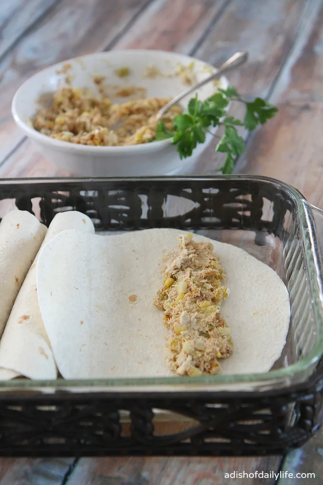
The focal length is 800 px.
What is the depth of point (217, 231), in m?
0.698
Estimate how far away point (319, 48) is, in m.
1.065
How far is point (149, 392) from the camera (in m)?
0.526
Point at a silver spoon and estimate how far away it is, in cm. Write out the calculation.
Location: (219, 73)
Opposite edges: (155, 115), (247, 52)
Span in the image = √((247 − 155)² + (115 − 52)²) = 112 px
Physical span ≈ 11.5 cm
Depth = focal length × physical span ÷ span in the image = 800 × 11.5 ÷ 112 = 82.1 cm
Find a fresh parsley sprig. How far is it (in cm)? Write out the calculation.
Location: (213, 117)
Opposite edges: (153, 139), (276, 110)
Span in the image = √((276 − 153)² + (139 − 110)²) = 126 px
Physical span ≈ 11.8 cm
Depth = focal length × physical span ÷ span in the image = 800 × 11.8 ÷ 126 = 74.9 cm
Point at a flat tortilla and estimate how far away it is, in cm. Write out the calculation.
Location: (127, 314)
Opposite edges: (38, 297), (288, 316)
Span in the image = √((288 − 38)² + (316 − 297)²) = 251 px
Physical span ≈ 19.4 cm
Depth = focal length × physical span ÷ span in the image = 800 × 19.4 ÷ 251 = 61.8 cm
